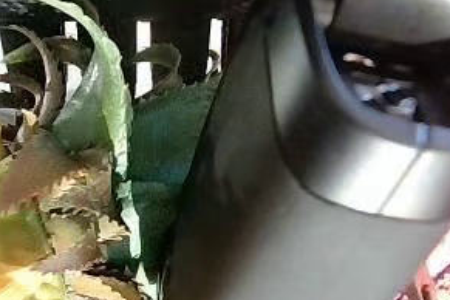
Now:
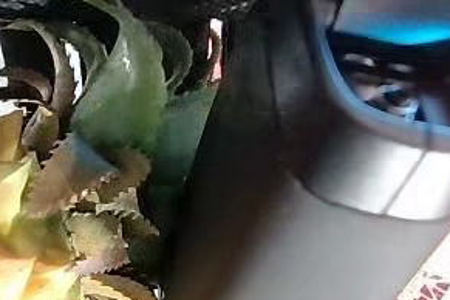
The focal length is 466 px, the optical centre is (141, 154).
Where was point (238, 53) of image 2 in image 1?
on the gripper
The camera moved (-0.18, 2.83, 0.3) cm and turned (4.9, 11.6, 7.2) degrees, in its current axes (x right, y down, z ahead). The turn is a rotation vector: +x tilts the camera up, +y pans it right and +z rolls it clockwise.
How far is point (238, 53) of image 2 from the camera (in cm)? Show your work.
Match in image 1: it moves with the camera, so can't triangulate
Estimated depth ≈ 6.7 cm
